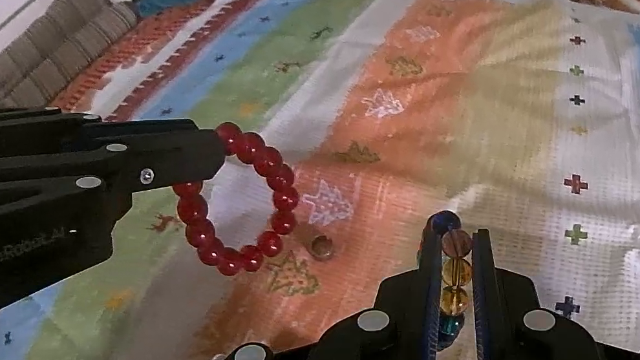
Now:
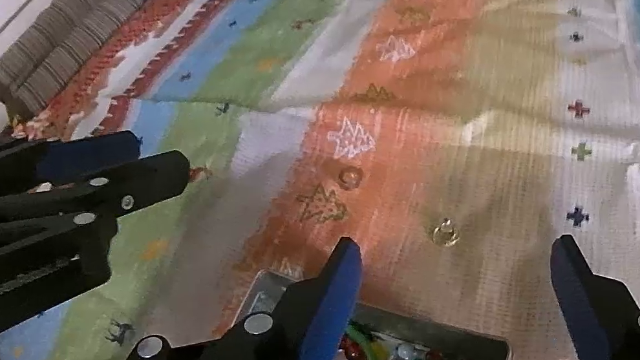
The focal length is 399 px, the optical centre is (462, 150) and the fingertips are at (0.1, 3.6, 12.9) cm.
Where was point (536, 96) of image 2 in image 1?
[530, 167]
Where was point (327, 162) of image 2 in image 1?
[300, 228]
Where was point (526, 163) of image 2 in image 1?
[514, 245]
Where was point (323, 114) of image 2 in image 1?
[300, 174]
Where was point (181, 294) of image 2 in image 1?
[140, 353]
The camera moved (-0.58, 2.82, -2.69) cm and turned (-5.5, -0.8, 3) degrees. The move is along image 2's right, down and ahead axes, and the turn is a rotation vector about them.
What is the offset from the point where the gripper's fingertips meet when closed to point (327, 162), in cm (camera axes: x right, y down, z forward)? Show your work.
Match in image 1: (300, 228)
Lens distortion: too large to triangulate
Depth: about 31.8 cm
Right of the camera: about -11.3 cm
Down from the camera: about 1.0 cm
From the fingertips = (right, down, depth) - fingertips = (-11.3, 1.0, 31.8) - (0.1, 3.6, 12.9) = (-11.4, -2.6, 18.9) cm
Between the fingers? no
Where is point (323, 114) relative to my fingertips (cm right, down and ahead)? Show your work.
Match in image 1: (300, 174)
Lens distortion: too large to triangulate
Depth: about 33.9 cm
Right of the camera: about -12.4 cm
Down from the camera: about -3.2 cm
From the fingertips = (right, down, depth) - fingertips = (-12.4, -3.2, 33.9) - (0.1, 3.6, 12.9) = (-12.5, -6.8, 21.0) cm
Between the fingers? no
